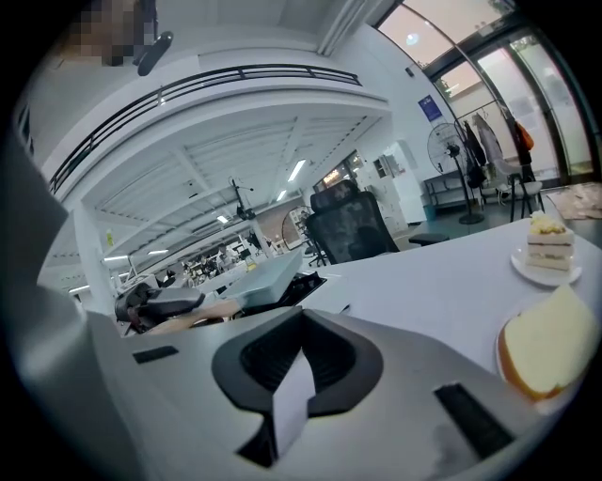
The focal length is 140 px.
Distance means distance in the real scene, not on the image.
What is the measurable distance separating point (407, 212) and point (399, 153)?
127.2 cm

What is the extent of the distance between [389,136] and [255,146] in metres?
3.01

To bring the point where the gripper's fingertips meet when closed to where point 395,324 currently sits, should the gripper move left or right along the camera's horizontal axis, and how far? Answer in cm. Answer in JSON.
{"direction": "right", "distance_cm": 16.2}

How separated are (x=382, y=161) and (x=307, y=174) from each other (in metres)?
2.64

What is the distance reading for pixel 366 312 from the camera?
9.67 inches

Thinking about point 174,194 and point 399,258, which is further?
point 174,194

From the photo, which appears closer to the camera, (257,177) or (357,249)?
(357,249)

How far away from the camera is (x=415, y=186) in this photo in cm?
225.0

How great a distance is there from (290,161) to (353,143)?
1.92 m

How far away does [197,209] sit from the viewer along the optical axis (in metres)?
1.47

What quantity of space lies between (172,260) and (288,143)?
10.036 feet

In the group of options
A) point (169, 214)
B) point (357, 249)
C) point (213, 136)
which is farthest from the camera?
point (213, 136)

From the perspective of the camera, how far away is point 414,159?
2.33m

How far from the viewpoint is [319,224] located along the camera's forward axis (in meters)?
0.99

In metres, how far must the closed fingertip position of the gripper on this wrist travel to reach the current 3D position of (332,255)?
0.87

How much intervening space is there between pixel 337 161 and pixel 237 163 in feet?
10.58

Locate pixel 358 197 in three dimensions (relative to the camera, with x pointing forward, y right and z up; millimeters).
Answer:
(958, 416, 282)

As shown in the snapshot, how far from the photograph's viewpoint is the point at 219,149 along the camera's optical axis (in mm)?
2066

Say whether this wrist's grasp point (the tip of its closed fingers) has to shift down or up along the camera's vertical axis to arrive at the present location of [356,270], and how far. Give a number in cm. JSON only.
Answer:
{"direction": "down", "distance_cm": 5.4}

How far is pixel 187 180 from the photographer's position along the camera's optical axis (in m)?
2.35

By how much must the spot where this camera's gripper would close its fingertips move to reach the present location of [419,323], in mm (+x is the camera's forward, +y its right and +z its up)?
(54, 189, -81)

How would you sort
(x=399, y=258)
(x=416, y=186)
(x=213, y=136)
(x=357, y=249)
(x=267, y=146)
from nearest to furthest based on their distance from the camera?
(x=399, y=258), (x=357, y=249), (x=213, y=136), (x=416, y=186), (x=267, y=146)

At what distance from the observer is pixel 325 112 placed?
1.86m

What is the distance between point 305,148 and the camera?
3.46 meters

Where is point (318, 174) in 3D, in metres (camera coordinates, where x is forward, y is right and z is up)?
(4.891, 0.636, 2.287)

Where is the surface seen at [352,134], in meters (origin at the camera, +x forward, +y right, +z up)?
(3.343, 1.439, 2.869)

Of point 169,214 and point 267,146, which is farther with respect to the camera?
point 267,146
